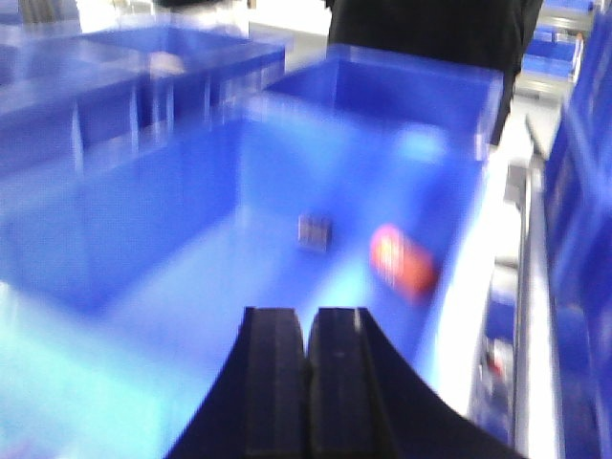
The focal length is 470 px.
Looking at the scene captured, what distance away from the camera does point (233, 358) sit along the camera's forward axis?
9.4 centimetres

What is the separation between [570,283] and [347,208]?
275mm

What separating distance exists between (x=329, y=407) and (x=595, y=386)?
467mm

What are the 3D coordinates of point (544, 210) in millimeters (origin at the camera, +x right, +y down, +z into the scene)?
(408, -5, 850)

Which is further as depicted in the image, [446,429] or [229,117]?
[229,117]

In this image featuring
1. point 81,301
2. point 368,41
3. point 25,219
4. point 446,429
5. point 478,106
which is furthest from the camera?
point 368,41

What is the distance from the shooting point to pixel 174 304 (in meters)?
0.483

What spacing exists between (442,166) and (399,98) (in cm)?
41.7

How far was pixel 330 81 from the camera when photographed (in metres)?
0.926

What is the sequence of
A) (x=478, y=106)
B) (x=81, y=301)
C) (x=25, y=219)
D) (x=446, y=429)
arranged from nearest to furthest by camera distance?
1. (x=446, y=429)
2. (x=25, y=219)
3. (x=81, y=301)
4. (x=478, y=106)

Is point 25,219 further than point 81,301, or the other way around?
point 81,301

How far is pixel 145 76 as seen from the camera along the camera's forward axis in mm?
646

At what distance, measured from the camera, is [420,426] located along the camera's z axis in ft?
0.251

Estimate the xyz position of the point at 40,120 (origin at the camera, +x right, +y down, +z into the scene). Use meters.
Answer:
(-0.279, -0.097, 0.515)

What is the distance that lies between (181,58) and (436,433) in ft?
3.532

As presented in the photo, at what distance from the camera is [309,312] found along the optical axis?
19.99 inches

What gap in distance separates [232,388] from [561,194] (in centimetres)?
74.2

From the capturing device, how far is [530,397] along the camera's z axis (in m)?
0.465

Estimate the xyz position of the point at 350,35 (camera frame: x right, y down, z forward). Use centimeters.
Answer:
(9.5, -39.5, 108.9)

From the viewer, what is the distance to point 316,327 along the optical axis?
0.107 metres

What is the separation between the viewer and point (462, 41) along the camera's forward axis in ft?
3.273

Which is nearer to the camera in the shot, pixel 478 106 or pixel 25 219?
pixel 25 219

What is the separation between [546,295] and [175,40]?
2.748ft
